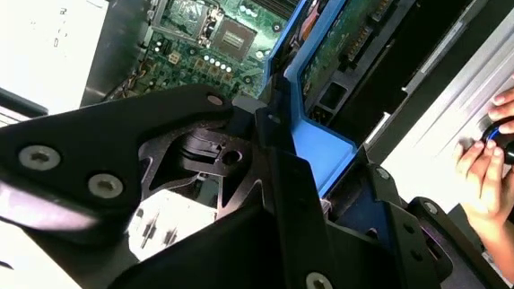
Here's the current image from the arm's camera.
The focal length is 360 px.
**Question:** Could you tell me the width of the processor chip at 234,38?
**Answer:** 0.042 meters

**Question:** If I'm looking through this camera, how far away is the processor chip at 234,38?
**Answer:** 0.417 meters

